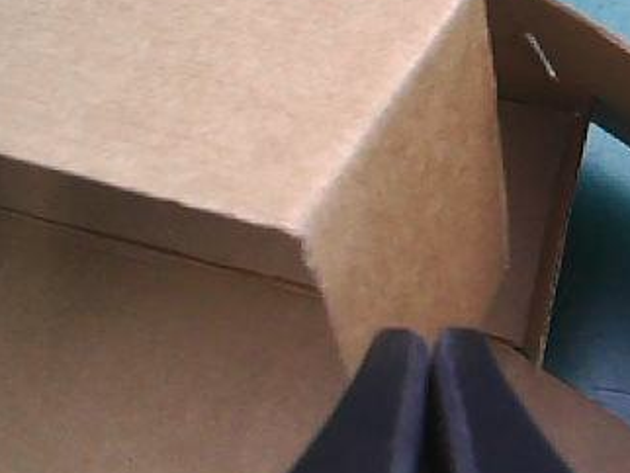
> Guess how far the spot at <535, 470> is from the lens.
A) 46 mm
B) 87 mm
B
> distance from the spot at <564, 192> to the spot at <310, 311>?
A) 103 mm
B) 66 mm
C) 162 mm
A
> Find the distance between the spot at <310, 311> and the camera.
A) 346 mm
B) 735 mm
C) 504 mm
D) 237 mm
A
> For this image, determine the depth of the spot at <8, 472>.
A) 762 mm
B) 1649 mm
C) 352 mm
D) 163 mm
C
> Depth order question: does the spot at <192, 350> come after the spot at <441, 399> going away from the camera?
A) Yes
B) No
A
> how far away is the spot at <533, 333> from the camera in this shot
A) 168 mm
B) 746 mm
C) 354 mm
C
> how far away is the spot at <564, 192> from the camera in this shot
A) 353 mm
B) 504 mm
A
